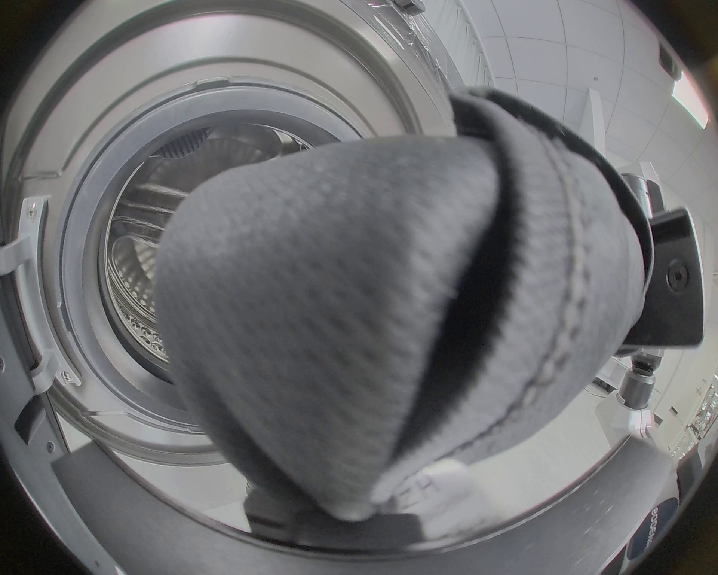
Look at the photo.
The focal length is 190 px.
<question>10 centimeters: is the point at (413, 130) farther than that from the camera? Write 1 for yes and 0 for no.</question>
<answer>1</answer>
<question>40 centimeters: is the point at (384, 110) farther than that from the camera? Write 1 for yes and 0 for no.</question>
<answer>0</answer>
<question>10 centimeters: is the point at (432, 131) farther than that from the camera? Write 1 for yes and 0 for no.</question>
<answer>1</answer>
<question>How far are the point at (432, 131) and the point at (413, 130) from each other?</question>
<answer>3.8 centimeters</answer>
